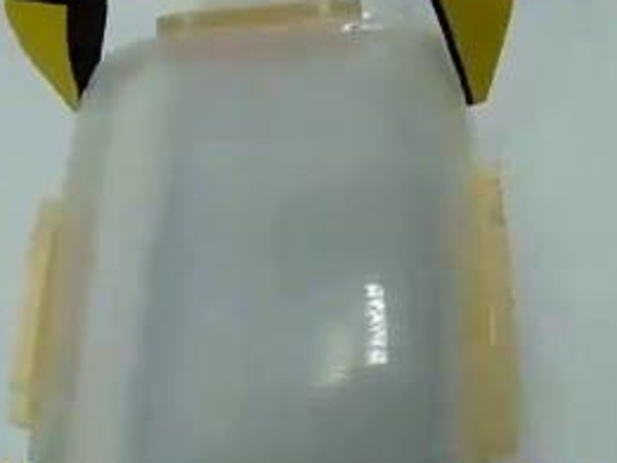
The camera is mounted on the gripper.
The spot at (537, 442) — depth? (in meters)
The camera is 0.153 m from the spot at (537, 442).
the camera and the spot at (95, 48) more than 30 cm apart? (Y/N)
N
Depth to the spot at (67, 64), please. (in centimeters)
12.4 cm, roughly.
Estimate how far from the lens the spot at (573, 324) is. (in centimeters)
It's roughly 16.5 cm from the lens.
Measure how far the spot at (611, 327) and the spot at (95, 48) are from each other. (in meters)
It comes to 0.201 m.
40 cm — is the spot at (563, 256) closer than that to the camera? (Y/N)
Y
